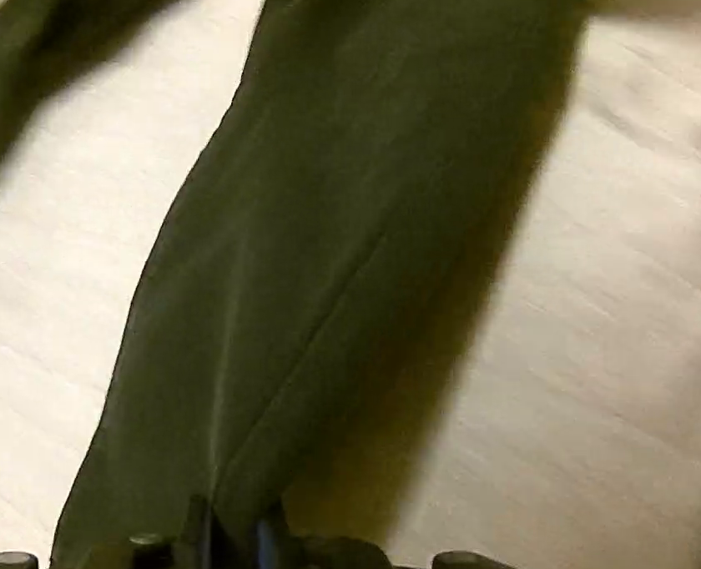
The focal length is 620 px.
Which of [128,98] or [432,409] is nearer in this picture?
[432,409]

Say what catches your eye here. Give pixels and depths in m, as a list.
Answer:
- white bed cover [53,300]: 0.287 m

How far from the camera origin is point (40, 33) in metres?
0.367

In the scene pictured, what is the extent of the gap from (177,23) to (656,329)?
33.4 centimetres

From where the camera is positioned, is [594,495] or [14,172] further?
[14,172]

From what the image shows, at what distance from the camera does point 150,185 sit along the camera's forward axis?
1.024 ft

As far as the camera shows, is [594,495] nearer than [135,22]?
Yes

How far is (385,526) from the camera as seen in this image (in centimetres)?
22.6

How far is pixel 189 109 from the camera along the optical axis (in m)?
0.334

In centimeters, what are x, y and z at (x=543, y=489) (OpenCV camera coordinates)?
(7.9, 7.8, 22.9)

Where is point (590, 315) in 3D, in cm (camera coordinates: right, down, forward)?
(10.6, 1.0, 25.9)

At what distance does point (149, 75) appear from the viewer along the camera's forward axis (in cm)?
35.3

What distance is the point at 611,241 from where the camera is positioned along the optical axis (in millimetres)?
274

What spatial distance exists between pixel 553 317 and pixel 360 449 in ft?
0.333

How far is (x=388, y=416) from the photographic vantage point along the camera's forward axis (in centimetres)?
24.4

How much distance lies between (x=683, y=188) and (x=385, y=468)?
0.210m

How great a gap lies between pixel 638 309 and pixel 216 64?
0.870 feet

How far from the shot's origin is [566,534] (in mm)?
220
